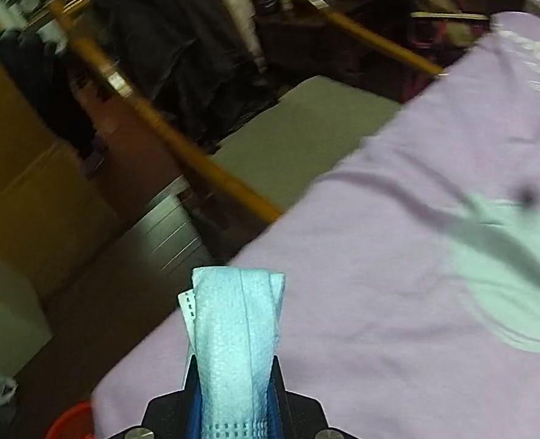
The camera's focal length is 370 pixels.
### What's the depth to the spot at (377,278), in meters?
0.283 m

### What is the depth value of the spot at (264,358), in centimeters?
10.4 cm

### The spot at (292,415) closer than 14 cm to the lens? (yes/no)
Yes

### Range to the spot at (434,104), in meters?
0.397 m

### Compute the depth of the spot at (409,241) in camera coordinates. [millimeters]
297 mm

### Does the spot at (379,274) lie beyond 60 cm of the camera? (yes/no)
No

